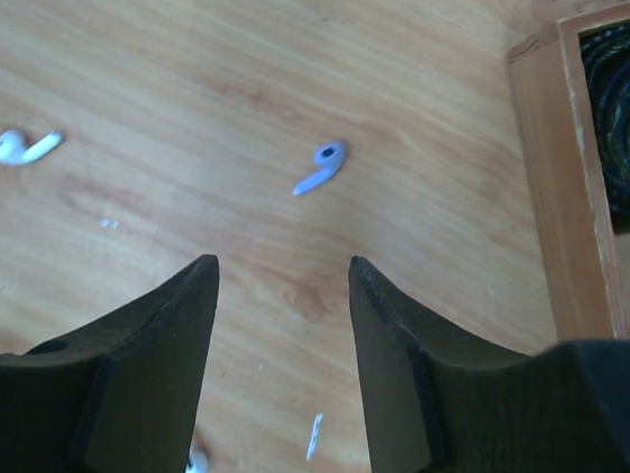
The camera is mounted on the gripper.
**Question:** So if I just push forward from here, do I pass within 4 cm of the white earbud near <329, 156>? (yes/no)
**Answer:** yes

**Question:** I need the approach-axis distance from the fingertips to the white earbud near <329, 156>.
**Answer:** 0.078 m

